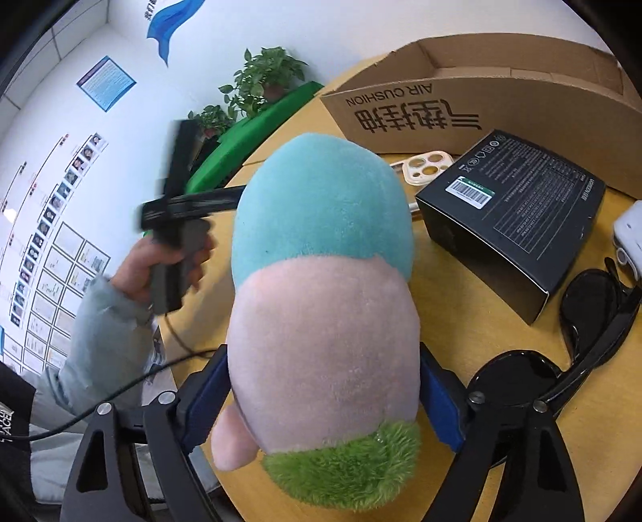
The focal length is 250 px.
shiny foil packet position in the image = Shiny foil packet not visible
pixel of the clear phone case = Clear phone case not found
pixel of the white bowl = Not in frame
